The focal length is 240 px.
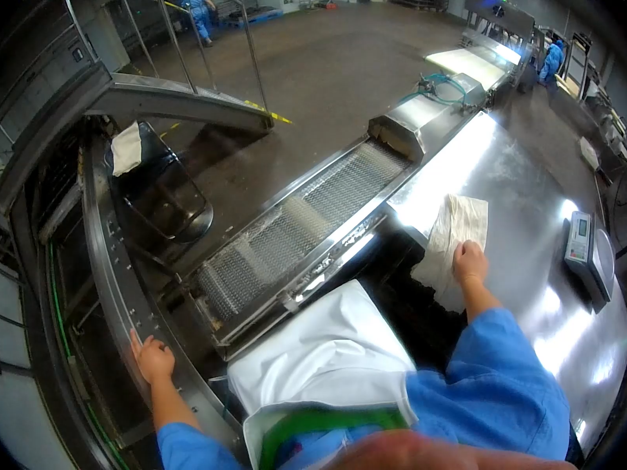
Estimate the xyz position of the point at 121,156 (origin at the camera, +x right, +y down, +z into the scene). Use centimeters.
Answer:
(-95.8, -39.8, 87.2)

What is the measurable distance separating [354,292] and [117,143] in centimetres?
128.8

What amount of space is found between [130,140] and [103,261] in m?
0.759

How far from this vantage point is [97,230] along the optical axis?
553 mm

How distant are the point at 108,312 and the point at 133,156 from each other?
0.866m

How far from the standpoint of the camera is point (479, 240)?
0.513m

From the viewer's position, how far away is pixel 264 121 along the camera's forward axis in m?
1.650

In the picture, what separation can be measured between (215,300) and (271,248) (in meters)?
0.187

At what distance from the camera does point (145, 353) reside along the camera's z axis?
388mm

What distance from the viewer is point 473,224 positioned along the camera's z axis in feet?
1.710

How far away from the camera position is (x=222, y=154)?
1.718 m

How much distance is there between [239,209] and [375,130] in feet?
3.473

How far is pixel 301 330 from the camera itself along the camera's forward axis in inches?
25.33

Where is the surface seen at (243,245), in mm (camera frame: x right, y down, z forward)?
(-178, 27, 593)

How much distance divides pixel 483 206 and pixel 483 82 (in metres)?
0.888

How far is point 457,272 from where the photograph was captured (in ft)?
1.598

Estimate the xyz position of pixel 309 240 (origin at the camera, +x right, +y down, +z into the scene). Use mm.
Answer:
(-10, 13, 564)

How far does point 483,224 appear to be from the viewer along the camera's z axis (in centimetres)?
51.8
